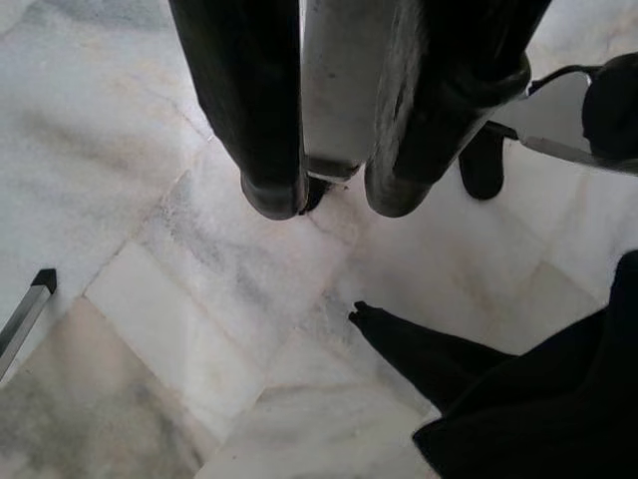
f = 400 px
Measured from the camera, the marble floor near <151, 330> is 58.7 centimetres away.
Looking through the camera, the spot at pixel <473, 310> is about 62.6 centimetres away.
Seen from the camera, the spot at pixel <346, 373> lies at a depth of 61.2 centimetres.
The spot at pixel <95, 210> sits 58.2 centimetres from the camera.
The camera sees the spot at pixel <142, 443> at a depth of 58.6 centimetres.
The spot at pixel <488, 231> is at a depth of 63.1 centimetres.
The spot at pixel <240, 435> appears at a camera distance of 59.9 centimetres.
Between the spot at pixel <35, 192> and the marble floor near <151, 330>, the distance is 26.8 centimetres.
